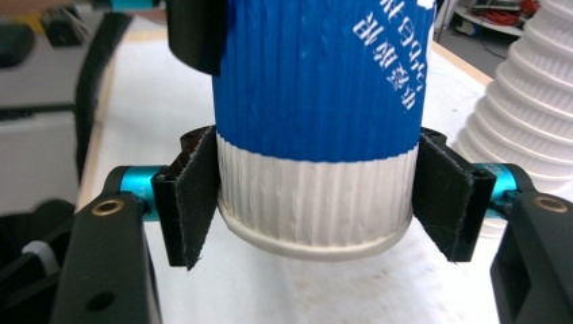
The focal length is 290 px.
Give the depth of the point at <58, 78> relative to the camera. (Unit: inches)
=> 62.2 inches or so.
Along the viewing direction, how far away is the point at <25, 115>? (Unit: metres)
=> Depth: 1.386 metres.
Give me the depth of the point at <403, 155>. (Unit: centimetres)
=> Its depth is about 8.1 centimetres.
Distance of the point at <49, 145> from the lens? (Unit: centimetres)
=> It's 127.1 centimetres away.
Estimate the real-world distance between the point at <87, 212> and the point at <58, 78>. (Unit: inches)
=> I'd say 77.8 inches.
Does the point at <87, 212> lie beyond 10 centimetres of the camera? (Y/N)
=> N
